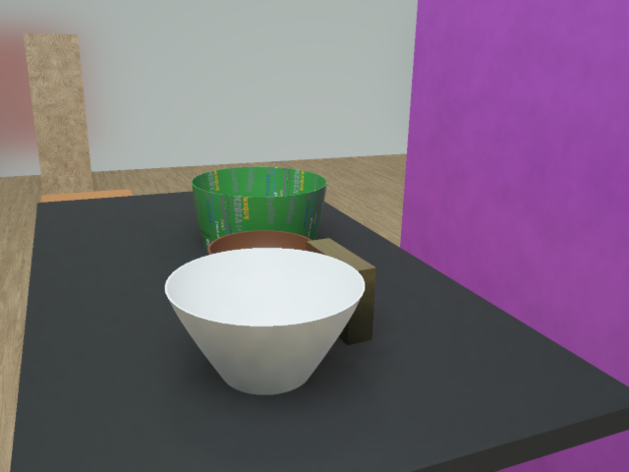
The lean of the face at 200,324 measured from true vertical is 21 deg.
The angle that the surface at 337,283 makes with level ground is 65 deg.
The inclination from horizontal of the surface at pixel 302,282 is 64 deg.
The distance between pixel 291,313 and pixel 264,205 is 24 cm.
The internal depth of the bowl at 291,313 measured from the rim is 9 cm.
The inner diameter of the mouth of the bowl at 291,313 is 18 cm.
